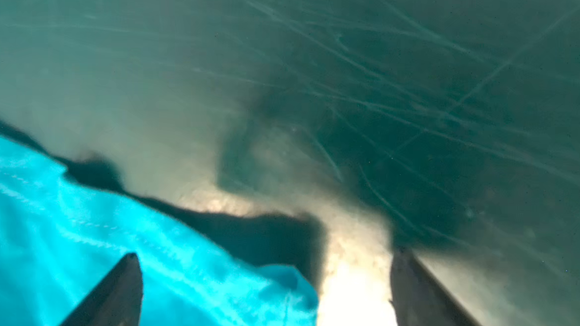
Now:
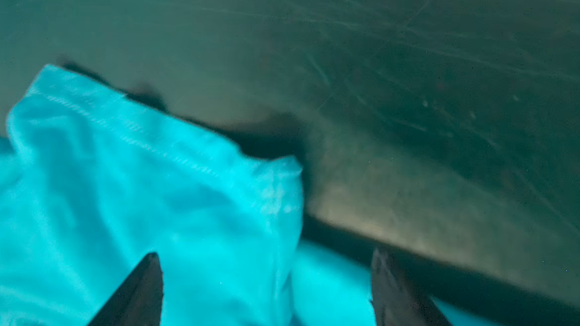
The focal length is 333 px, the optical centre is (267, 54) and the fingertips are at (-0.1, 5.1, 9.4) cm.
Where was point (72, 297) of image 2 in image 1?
out of view
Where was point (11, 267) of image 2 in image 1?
out of view
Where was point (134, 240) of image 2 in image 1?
out of view
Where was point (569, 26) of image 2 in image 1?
out of view
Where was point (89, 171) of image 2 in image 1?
[22, 273]
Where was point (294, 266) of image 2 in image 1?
out of view
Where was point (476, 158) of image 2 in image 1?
[531, 284]
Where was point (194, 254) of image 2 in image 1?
out of view
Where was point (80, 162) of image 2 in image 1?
[8, 262]
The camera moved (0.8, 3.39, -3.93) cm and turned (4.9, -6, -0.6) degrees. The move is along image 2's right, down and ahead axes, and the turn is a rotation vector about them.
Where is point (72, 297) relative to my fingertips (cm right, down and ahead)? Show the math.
In image 1: out of view, so can't triangulate
Depth by eye ≈ 16.6 cm
Right of the camera ≈ -9.8 cm
Down from the camera ≈ 11.3 cm
Offset = (right, down, depth) - fingertips = (-9.8, 11.3, 16.6) - (-0.1, 5.1, 9.4) = (-9.7, 6.2, 7.2) cm
Between the fingers? no
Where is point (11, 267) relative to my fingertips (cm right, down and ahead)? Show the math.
In image 1: out of view, so can't triangulate
Depth by eye ≈ 17.6 cm
Right of the camera ≈ -13.6 cm
Down from the camera ≈ 10.5 cm
Offset = (right, down, depth) - fingertips = (-13.6, 10.5, 17.6) - (-0.1, 5.1, 9.4) = (-13.5, 5.4, 8.2) cm
Between the fingers? no
